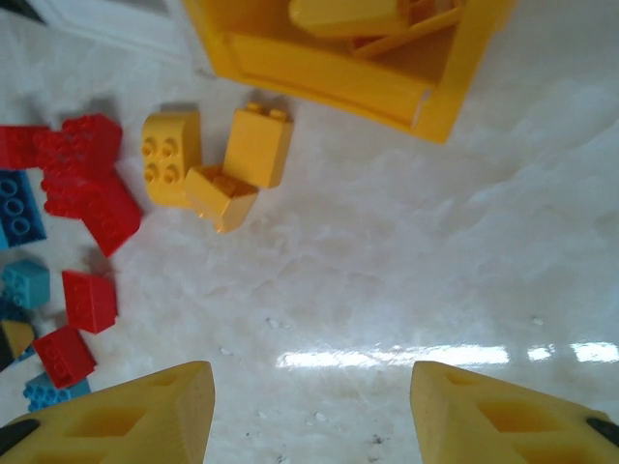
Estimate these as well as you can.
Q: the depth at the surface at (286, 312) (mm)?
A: Close to 250 millimeters.
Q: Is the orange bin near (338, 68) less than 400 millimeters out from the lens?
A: Yes
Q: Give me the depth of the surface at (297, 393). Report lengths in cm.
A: Close to 26.3 centimeters.
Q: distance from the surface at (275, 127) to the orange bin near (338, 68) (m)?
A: Around 0.057 meters.
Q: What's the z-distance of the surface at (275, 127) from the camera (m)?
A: 0.206 meters, roughly.
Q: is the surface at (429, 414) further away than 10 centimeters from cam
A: No
